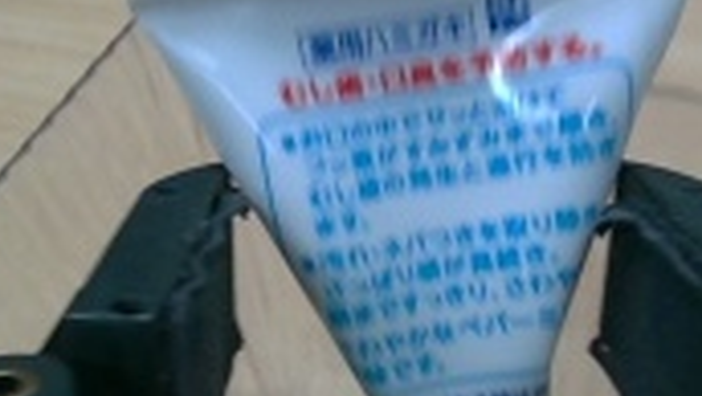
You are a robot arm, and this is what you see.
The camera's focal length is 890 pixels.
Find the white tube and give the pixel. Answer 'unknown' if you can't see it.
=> (446, 218)
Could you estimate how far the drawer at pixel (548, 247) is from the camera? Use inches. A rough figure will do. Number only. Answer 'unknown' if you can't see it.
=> unknown
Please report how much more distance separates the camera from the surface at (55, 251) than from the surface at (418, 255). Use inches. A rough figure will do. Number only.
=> 3
